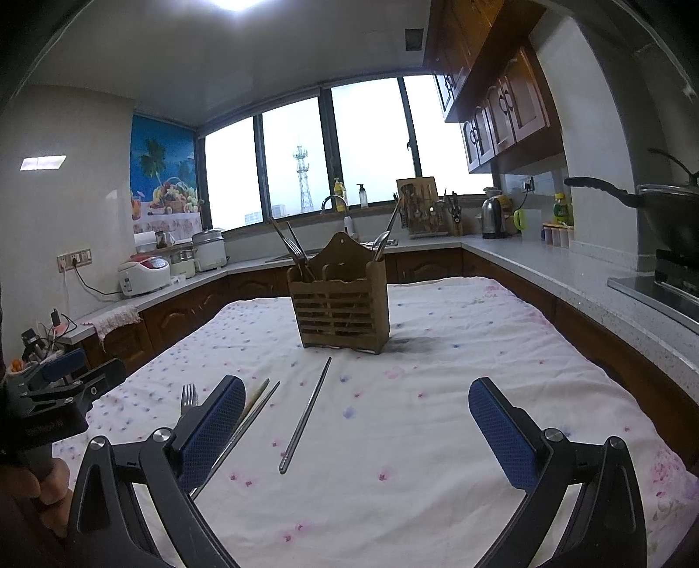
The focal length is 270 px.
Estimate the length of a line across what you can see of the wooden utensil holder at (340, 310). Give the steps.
Actual span ≈ 17.8 cm
Edges: (333, 235), (341, 347)
Span in pixels = √((341 - 333)² + (347 - 235)²) = 112 px
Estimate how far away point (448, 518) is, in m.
0.124
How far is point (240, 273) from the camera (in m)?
1.473
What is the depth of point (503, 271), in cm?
70.1
